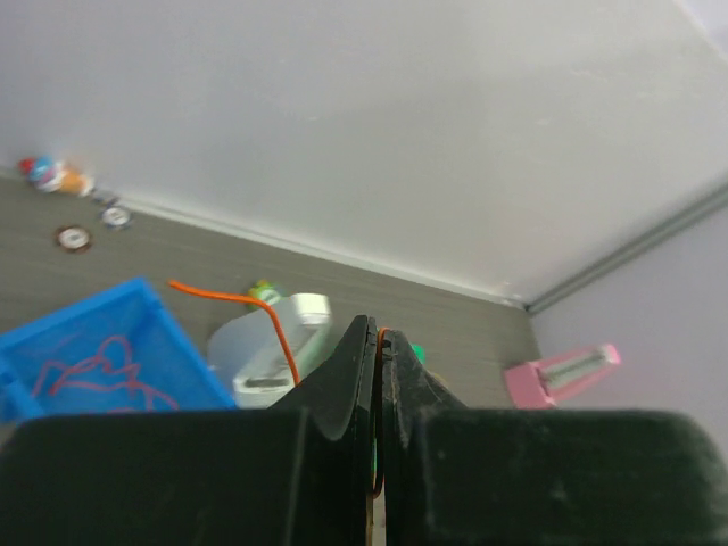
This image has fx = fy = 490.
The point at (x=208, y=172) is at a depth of 68.2 cm.
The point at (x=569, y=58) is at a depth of 58.9 cm.
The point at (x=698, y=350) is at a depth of 83.6 cm.
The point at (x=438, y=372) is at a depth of 85.6 cm.
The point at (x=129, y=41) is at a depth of 51.6 cm.
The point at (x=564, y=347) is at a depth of 106.1 cm.
